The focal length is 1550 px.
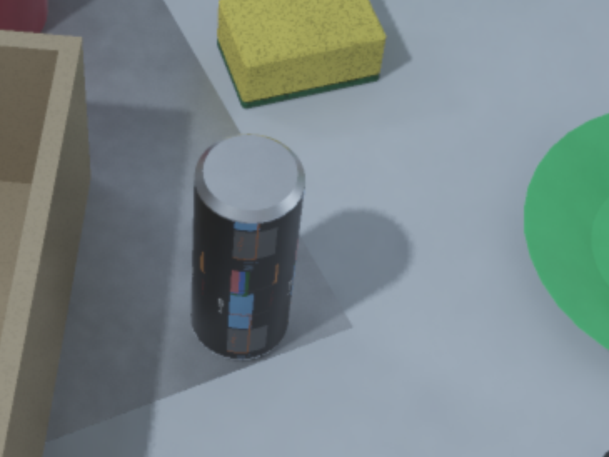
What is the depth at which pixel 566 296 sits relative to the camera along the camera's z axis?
33.53 inches

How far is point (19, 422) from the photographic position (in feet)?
2.29

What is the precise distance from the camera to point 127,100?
3.051ft

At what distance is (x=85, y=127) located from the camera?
2.783ft

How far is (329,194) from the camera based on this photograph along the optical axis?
2.955 ft

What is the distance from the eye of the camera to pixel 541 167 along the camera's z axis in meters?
0.90
